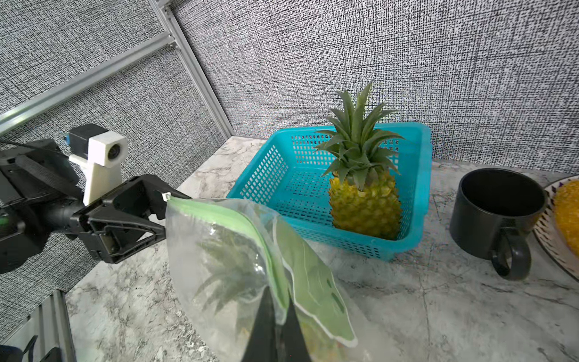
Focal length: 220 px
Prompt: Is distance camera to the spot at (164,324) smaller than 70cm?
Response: Yes

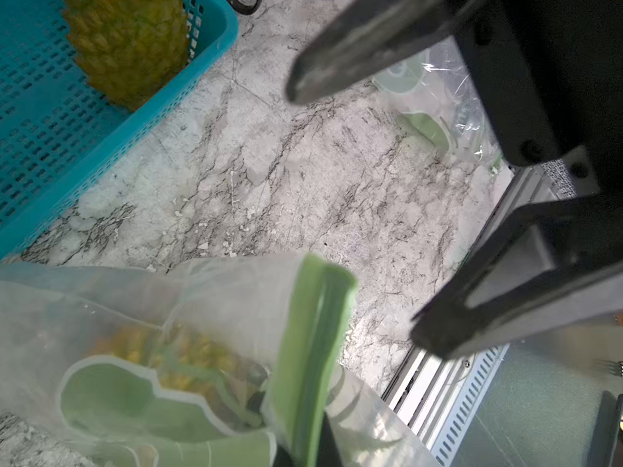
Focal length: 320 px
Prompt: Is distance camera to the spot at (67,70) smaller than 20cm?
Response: No

